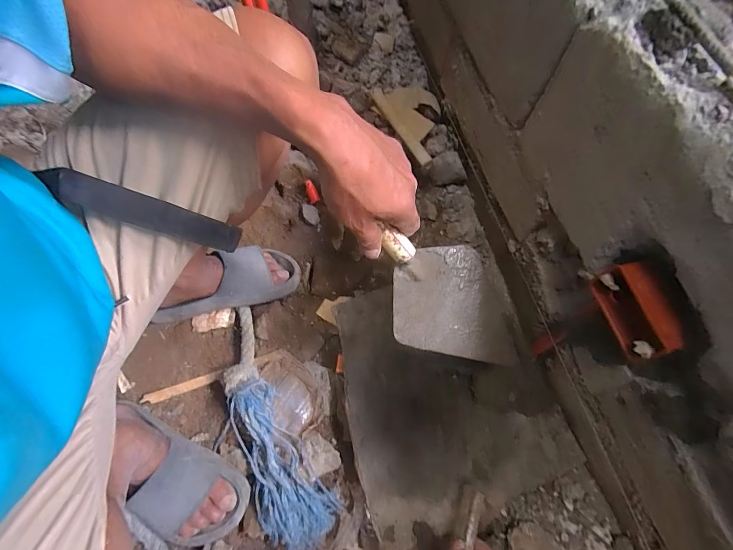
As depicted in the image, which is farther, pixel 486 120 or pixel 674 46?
pixel 486 120

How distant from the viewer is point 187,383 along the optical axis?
0.62m

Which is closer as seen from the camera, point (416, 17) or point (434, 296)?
point (434, 296)

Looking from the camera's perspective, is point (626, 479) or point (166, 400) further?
point (166, 400)

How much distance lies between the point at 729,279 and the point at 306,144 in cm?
38.3

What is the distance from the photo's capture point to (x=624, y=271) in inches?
15.88

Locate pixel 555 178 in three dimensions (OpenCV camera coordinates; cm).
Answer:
(26.5, -13.5, 49.7)

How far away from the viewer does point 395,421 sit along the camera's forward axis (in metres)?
0.60

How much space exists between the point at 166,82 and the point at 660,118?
0.44 metres

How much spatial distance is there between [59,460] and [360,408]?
39.5 cm

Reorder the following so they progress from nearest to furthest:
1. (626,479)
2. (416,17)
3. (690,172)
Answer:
(690,172) → (626,479) → (416,17)

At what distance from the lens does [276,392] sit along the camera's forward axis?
0.61m

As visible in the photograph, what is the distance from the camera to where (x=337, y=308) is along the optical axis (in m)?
0.66

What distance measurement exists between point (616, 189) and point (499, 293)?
33.6 cm

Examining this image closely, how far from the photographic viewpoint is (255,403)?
565mm

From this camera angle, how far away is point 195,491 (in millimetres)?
523

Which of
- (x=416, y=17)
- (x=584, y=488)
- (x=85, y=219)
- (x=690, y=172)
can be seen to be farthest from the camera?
(x=416, y=17)

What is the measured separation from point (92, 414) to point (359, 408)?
36.8cm

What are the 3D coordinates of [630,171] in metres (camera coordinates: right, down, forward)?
(0.284, -0.111, 0.383)

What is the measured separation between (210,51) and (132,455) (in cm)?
48.7

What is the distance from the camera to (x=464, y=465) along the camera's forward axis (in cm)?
56.9

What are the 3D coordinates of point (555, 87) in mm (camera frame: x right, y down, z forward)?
(248, -246, 466)

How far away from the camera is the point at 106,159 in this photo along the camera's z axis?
0.35 metres
